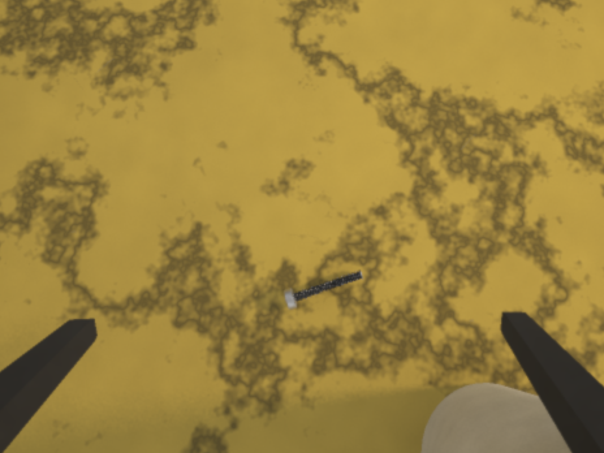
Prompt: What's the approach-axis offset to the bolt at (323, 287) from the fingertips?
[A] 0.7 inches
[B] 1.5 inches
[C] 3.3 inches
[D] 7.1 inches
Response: [C]

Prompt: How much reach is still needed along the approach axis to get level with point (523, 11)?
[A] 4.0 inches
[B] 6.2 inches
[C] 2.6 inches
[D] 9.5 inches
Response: [B]

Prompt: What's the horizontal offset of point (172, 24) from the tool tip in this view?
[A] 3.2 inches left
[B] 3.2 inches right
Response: [A]

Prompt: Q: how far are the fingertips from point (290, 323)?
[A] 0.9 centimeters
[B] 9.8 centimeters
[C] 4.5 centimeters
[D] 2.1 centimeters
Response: [B]

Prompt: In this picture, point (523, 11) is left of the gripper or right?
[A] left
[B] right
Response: [B]

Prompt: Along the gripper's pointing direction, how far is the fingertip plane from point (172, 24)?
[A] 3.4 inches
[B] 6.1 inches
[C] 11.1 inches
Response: [B]

